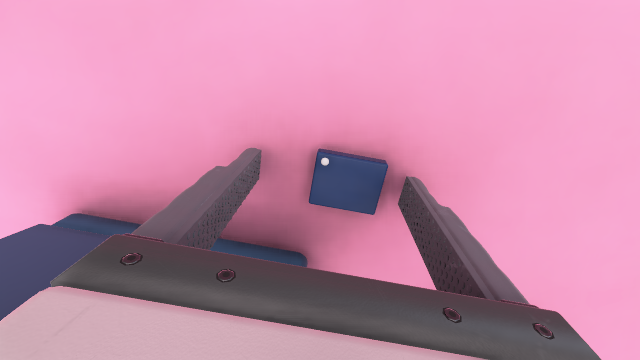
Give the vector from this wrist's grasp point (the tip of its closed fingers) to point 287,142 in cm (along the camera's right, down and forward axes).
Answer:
(-3.4, -2.7, 0.7)

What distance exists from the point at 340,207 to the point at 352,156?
0.138ft

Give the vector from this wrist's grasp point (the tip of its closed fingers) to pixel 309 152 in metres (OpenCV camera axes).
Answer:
(-0.017, -0.020, 0.009)

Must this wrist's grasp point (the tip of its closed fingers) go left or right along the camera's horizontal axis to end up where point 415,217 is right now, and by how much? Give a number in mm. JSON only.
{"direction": "right", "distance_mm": 50}

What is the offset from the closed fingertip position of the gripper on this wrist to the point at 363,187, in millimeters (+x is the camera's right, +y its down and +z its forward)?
(25, 8, 3)

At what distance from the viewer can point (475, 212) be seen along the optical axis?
22.9 cm

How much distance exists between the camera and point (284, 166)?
22.3cm

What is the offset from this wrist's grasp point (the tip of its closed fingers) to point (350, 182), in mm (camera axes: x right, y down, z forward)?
(15, 4, 2)

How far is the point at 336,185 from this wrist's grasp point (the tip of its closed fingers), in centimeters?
0.8

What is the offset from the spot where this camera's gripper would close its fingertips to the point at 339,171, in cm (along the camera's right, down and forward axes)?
(0.6, -0.4, -0.1)

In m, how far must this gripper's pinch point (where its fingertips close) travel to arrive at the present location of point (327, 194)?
0.01

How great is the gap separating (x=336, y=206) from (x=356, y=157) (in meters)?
0.04

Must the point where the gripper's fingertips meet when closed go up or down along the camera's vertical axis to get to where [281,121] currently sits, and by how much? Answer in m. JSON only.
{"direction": "up", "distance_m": 0.042}

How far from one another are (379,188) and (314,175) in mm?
51

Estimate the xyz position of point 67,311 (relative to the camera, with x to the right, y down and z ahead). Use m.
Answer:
(-0.049, 0.025, 0.053)

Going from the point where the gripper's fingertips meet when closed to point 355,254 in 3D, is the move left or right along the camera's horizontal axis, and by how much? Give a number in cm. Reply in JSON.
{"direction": "right", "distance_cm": 2.4}

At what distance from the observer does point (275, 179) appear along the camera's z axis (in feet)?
0.75

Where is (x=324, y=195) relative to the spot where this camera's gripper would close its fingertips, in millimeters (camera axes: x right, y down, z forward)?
(-5, 14, 7)

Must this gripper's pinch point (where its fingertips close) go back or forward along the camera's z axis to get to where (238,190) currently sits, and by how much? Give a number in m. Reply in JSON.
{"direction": "back", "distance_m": 0.051}

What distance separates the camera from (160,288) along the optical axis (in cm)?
6.3
